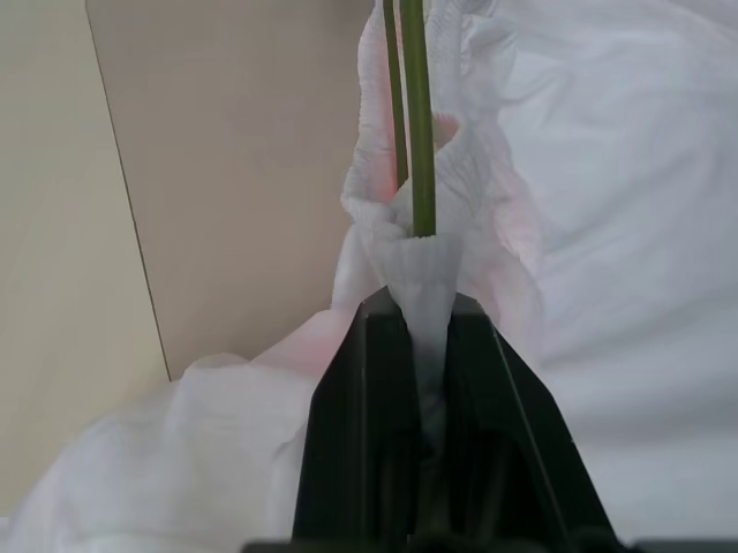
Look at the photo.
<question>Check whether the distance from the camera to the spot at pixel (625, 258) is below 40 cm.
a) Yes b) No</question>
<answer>a)</answer>
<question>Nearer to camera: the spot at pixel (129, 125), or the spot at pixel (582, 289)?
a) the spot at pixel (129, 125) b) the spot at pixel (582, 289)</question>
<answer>b)</answer>
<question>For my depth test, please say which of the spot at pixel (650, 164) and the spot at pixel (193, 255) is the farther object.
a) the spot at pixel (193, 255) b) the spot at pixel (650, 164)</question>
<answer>a)</answer>
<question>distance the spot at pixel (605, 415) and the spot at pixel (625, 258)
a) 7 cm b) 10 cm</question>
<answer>a)</answer>
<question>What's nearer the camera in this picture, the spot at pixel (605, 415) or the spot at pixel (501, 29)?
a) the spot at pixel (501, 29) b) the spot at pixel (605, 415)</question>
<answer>b)</answer>
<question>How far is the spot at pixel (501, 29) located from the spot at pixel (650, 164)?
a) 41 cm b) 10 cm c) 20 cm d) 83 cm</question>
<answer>b)</answer>
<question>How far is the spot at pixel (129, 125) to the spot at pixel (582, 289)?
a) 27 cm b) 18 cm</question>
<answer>a)</answer>
